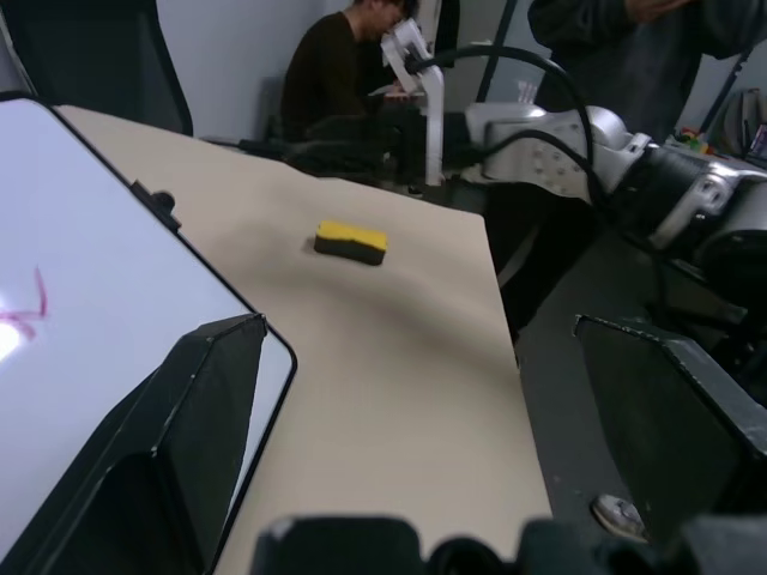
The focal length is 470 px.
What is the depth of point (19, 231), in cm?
19.3
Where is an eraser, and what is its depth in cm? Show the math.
Position in the image: (350, 240)
Edge pixels: (315, 234), (386, 251)
Span in pixels = sqrt((386 - 315)^2 + (251 - 234)^2) = 73 px
Real span ≈ 6.9 cm
Depth = focal length * real span / span in pixels = 470 * 6.9 / 73 = 44.4 cm
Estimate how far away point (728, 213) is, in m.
0.296
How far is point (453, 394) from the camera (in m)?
0.319
